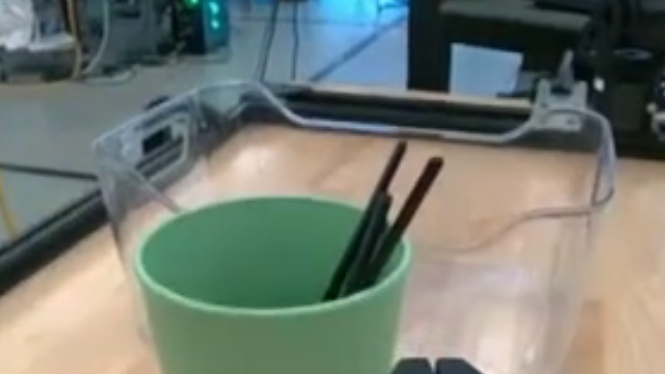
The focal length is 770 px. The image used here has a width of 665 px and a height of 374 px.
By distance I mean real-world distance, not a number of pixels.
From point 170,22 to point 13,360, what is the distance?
4.890 metres

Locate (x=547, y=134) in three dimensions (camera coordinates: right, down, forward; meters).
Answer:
(0.206, -0.049, 0.738)

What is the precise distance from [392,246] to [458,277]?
0.164 metres

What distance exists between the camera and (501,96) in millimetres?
886

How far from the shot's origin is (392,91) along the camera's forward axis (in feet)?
2.855

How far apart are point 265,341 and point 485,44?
3.226 ft

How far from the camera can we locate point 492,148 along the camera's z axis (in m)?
0.730

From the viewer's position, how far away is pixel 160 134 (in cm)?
46.3

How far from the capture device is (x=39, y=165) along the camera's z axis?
317.0cm

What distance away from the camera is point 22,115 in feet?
12.640

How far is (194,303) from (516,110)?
0.627 meters

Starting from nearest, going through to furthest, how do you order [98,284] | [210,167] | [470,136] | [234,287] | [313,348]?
[313,348] < [234,287] < [98,284] < [210,167] < [470,136]

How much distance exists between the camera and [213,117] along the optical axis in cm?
73.0

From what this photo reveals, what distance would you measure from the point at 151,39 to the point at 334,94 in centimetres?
436.1

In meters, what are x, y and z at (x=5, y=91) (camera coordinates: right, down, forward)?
(-1.741, -0.502, 4.225)

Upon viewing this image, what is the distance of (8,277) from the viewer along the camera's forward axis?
474 millimetres

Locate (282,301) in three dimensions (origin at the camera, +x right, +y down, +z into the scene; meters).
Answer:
(-0.018, 0.043, 0.284)

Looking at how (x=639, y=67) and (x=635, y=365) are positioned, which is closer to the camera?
(x=635, y=365)

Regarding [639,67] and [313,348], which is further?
[639,67]

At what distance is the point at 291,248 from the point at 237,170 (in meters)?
0.398

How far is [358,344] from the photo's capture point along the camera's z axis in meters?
0.221

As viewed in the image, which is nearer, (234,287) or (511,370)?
(234,287)

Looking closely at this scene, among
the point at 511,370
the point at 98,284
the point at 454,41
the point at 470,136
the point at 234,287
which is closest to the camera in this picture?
the point at 234,287
